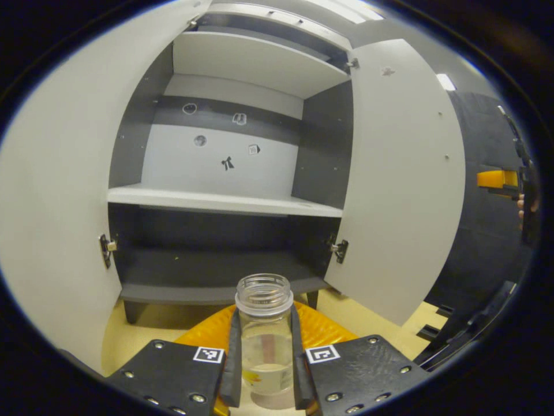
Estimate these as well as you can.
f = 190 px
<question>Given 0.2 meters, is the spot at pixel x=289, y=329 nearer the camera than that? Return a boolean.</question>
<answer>true</answer>
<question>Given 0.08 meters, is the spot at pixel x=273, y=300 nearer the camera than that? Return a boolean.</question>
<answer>false</answer>
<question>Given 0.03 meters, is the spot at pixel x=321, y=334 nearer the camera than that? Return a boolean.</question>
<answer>false</answer>
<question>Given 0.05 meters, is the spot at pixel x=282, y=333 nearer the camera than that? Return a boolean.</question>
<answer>false</answer>
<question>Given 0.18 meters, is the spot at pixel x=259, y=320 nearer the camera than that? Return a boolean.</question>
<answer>true</answer>
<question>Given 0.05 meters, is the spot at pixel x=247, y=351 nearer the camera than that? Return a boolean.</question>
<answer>false</answer>
